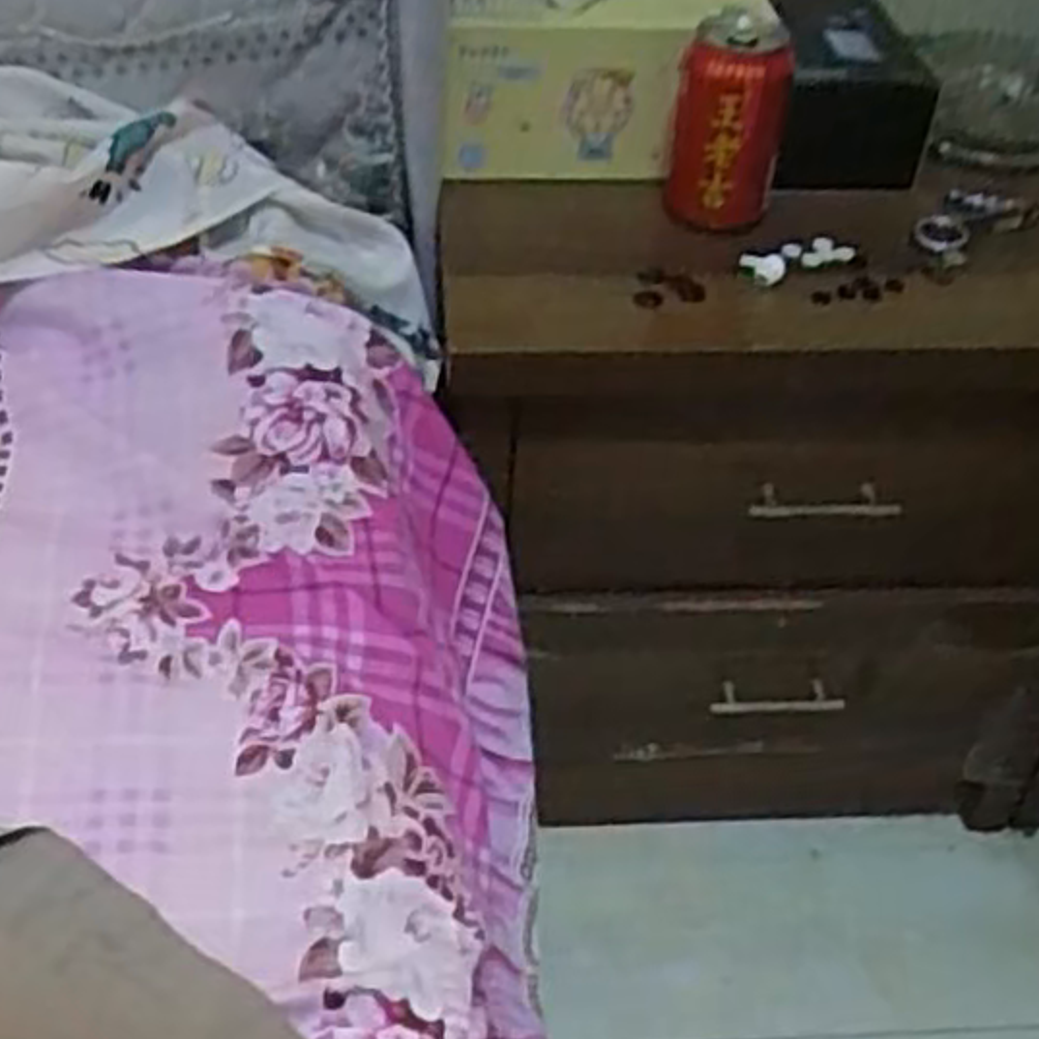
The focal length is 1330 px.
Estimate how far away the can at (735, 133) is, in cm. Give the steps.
Opposite edges: (745, 8), (713, 232)
Actual size ≈ 13.6 cm
Size in pixels = sqrt((745 - 713)^2 + (232 - 8)^2) = 226 px
Distance from the camera = focal length * actual size / size in pixels = 1330 * 13.6 / 226 = 80.0 cm
